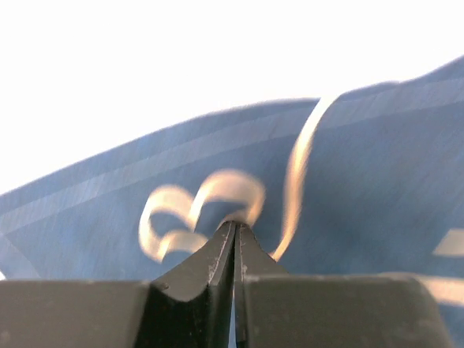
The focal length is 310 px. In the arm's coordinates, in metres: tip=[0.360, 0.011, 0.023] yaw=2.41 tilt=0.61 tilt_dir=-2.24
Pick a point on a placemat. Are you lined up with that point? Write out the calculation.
Placemat: pixel (377, 174)
Going straight down, the gripper lands at: (236, 228)
Gap right in the image ≈ 0.068 m
Gap up in the image ≈ 0.026 m
Image right, in the arm's axes = (cos(yaw), sin(yaw)) = (cos(2.41), sin(2.41)) = (-0.744, 0.668)
Image up, in the arm's axes = (-sin(yaw), cos(yaw)) = (-0.668, -0.744)
Move = gap right × image right + gap up × image up = 0.068 × (-0.744, 0.668) + 0.026 × (-0.668, -0.744) = (-0.068, 0.026) m
New position = tip + move = (0.360, 0.011) + (-0.068, 0.026) = (0.292, 0.037) m
Distance to move = √((-0.068)² + 0.026²) = 0.073 m
Lined up (within 0.02 m)? 0.073 ≥ 0.02, so no
